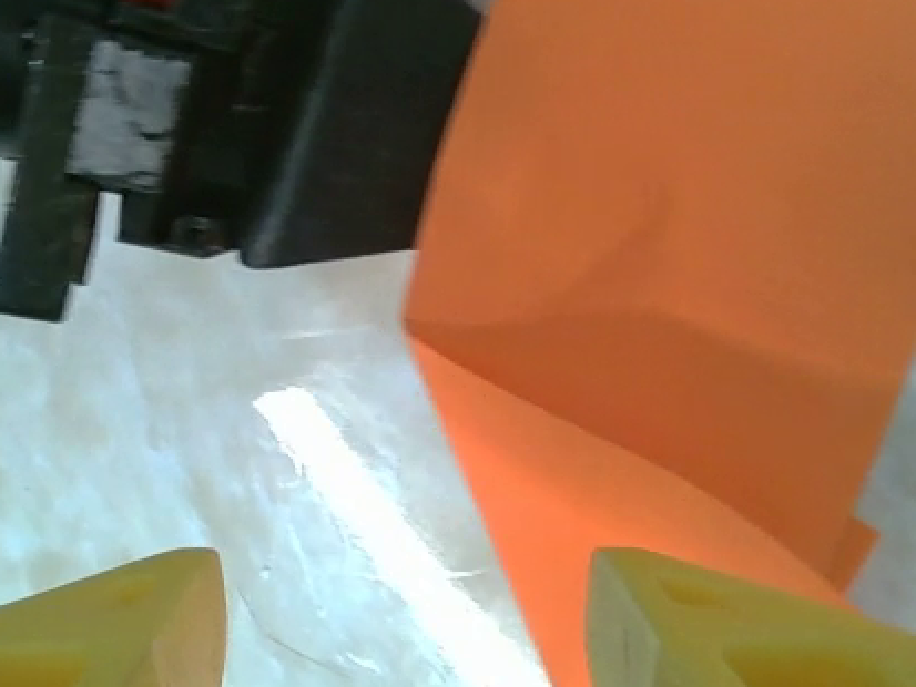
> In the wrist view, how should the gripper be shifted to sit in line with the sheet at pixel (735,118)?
right 60 millimetres and up 27 millimetres
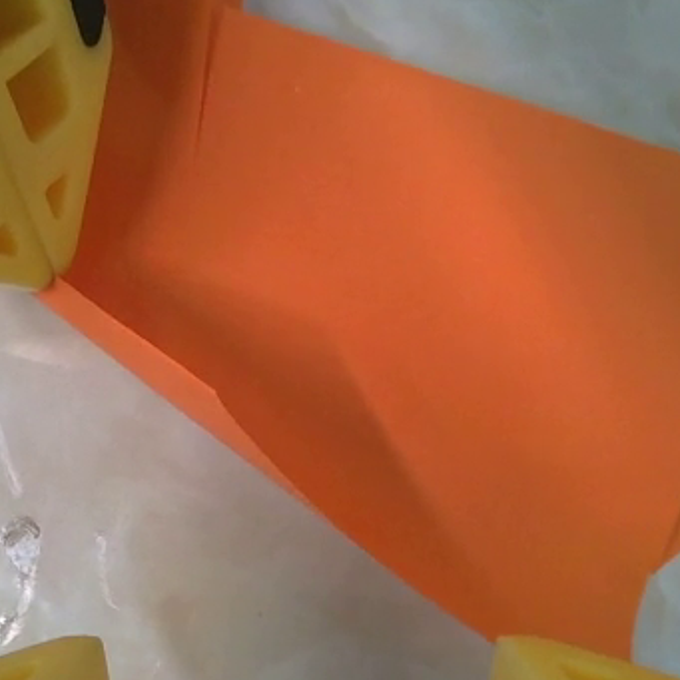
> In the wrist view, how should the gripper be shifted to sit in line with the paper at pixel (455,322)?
right 28 millimetres and up 20 millimetres
